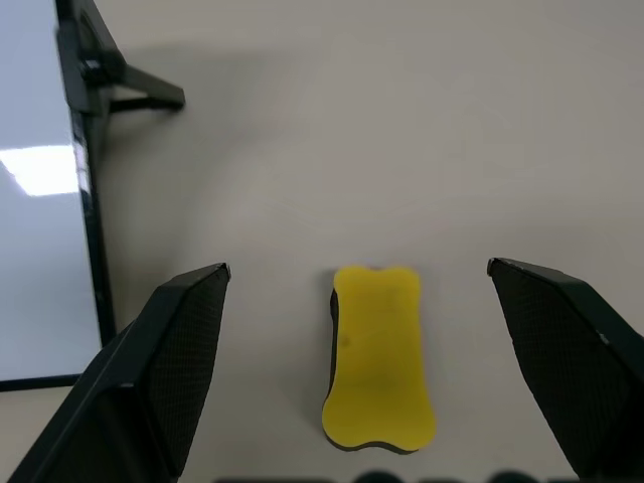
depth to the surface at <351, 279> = 0.171 m.
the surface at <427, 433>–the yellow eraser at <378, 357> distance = 0.031 m.
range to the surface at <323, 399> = 0.163 m.
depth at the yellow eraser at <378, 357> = 0.154 m.
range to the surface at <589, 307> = 0.070 m.
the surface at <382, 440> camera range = 0.141 m.
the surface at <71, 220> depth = 0.155 m.
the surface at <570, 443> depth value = 0.072 m.
